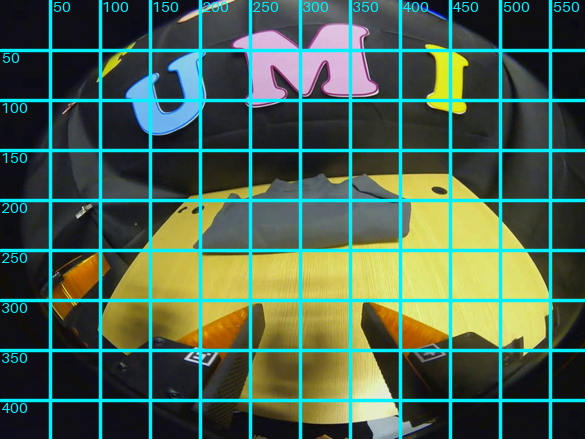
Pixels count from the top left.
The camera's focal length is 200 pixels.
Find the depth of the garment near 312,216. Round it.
about 19 in
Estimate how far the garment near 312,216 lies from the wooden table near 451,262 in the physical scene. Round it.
about 13 in
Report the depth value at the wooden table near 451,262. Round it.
about 11 in
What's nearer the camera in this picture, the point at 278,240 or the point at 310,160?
the point at 278,240
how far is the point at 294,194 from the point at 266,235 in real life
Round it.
about 8 in
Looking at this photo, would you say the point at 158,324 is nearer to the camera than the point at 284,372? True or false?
false
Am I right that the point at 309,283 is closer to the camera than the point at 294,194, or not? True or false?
true
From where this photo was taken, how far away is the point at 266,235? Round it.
about 17 in
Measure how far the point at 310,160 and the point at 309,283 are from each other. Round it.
about 17 in
